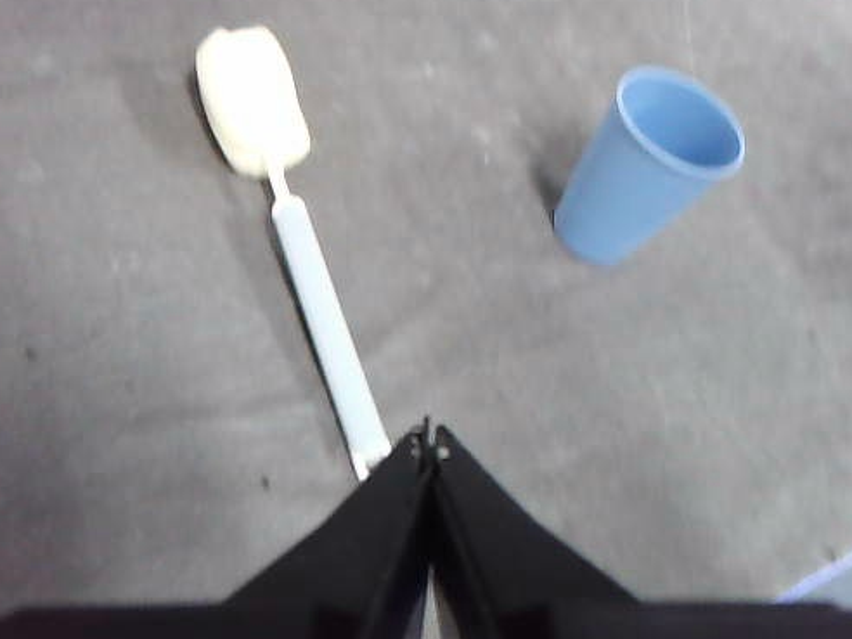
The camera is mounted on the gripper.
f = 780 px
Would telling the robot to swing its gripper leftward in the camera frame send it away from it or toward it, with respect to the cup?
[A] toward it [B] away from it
[B] away from it
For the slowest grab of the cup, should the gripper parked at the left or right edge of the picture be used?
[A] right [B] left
[B] left
